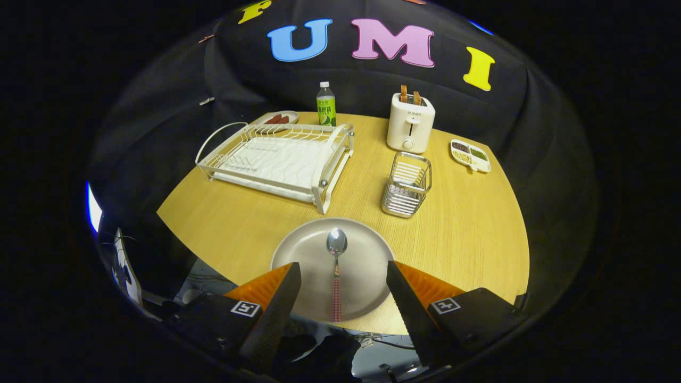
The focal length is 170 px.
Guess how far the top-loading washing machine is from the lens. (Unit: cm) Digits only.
top-loading washing machine not found
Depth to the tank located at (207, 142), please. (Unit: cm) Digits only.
not in this picture
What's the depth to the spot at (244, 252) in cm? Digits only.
27.6
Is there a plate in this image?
yes
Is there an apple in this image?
no
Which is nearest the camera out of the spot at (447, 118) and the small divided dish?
small divided dish
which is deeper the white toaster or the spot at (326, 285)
white toaster
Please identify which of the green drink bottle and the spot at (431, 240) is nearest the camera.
spot at (431, 240)
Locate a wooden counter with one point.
(467, 229)
